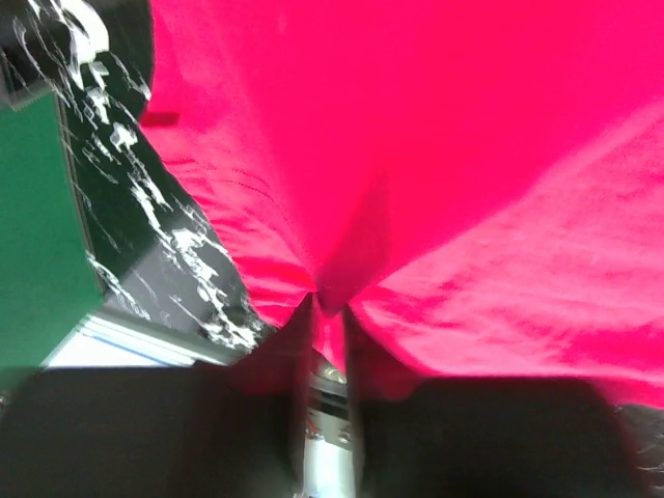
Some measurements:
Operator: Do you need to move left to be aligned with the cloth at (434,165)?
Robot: no
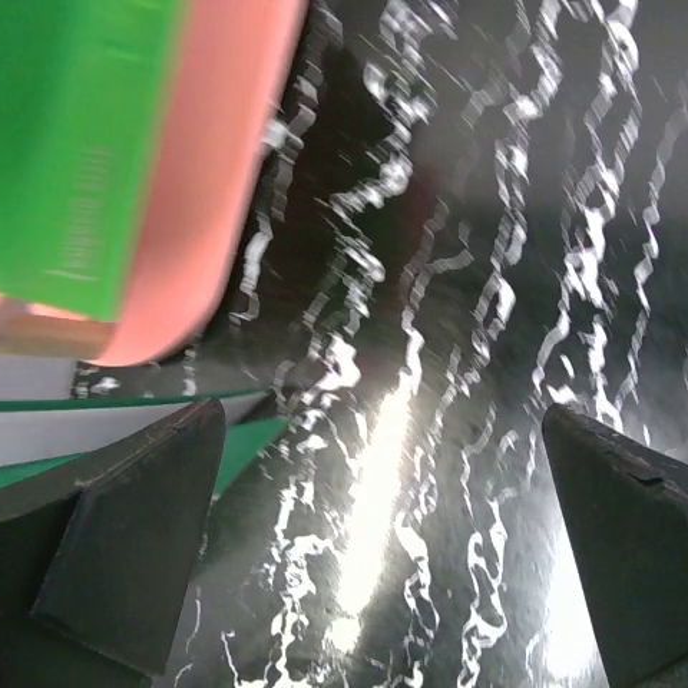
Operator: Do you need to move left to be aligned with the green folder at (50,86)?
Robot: yes
